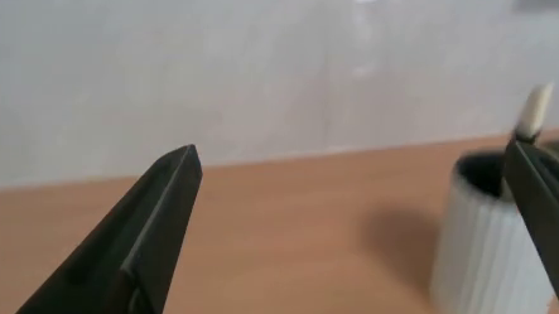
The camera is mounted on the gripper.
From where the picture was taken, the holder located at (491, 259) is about 0.418 m away.
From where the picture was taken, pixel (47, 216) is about 0.746 m away.
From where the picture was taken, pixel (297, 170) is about 0.841 m away.
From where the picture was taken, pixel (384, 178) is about 0.801 m away.
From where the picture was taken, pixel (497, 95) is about 0.938 m away.
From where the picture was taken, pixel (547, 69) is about 0.917 m away.
